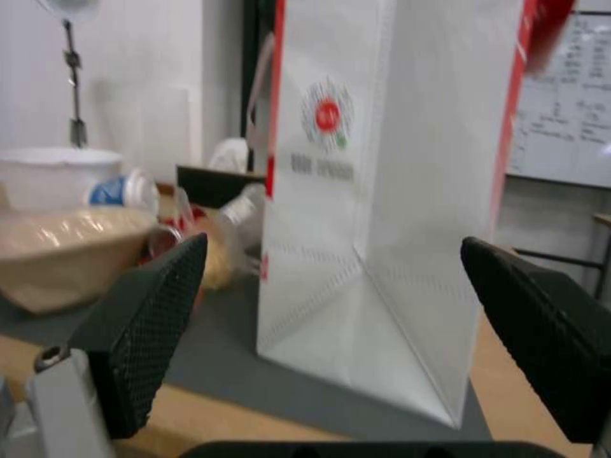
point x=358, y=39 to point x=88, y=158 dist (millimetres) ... 757
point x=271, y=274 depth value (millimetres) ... 286
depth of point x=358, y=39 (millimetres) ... 239
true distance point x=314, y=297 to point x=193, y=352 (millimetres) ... 130
